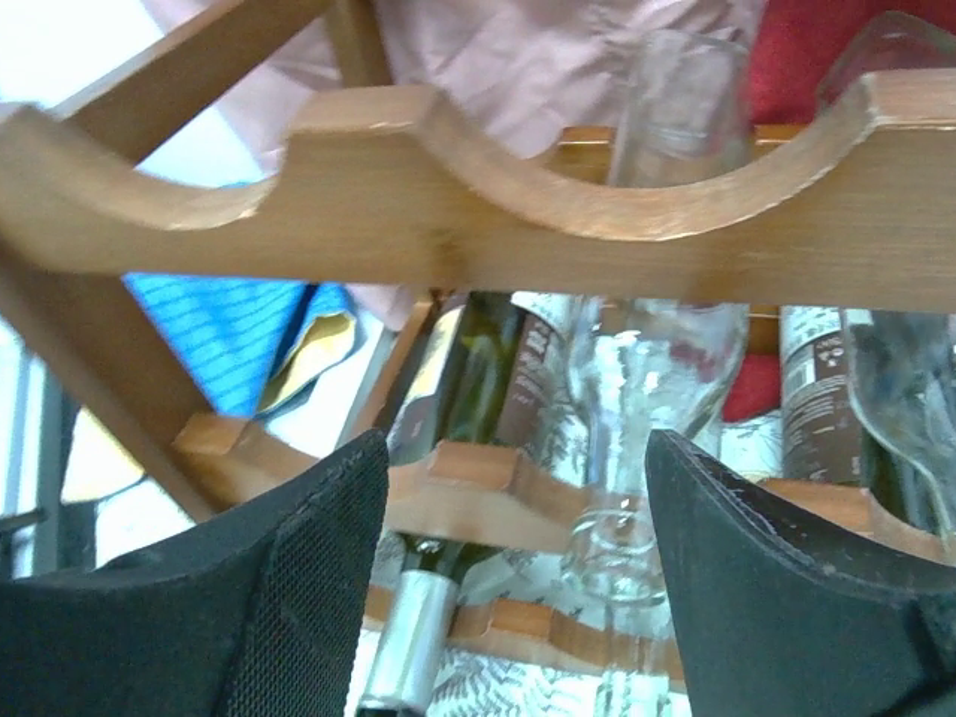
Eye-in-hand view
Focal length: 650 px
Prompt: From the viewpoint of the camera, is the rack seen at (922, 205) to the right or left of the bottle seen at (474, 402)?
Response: right

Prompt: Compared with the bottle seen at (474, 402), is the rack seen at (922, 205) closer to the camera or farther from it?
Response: closer

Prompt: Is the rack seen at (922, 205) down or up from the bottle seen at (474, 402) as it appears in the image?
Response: up

